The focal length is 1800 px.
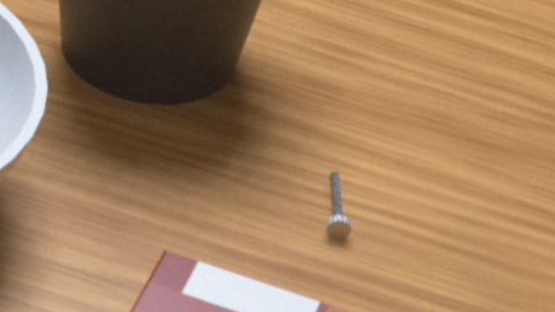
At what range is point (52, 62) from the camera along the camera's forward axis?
558 mm

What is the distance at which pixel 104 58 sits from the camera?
0.541 m

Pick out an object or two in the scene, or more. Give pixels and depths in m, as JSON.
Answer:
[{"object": "bolt", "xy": [337, 220], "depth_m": 0.510}]

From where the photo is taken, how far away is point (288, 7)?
23.88 inches

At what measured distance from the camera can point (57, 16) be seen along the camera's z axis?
0.579 metres

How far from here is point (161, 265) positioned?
0.385 metres
